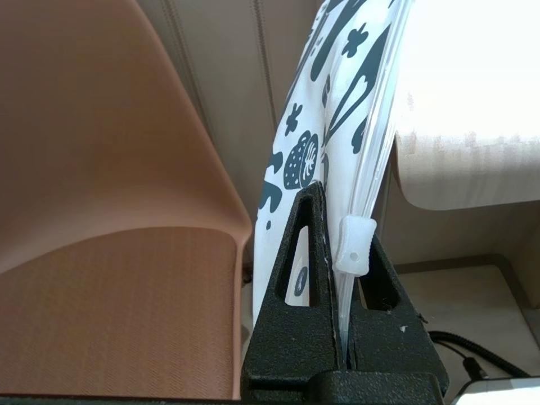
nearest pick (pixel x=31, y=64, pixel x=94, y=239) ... pixel x=31, y=64
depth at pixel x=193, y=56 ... 62.5 cm
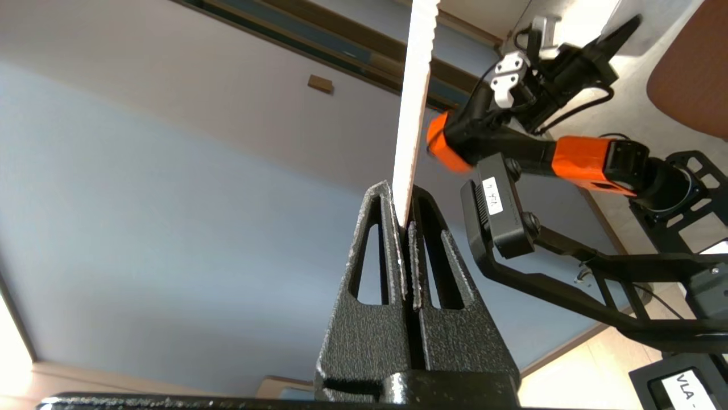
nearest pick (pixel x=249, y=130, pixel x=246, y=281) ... pixel x=249, y=130
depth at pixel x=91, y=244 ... 107.4 cm
